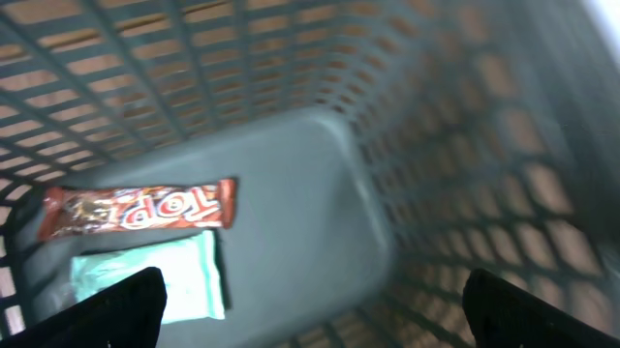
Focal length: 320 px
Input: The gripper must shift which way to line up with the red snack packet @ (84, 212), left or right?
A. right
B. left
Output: B
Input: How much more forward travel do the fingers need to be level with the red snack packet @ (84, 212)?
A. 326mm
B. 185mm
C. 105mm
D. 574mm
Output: B
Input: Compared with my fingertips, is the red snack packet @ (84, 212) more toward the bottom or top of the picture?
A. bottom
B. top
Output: B
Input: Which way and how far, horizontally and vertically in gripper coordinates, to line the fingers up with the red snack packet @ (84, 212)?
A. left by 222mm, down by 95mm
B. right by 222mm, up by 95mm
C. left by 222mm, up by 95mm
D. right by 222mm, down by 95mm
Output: A
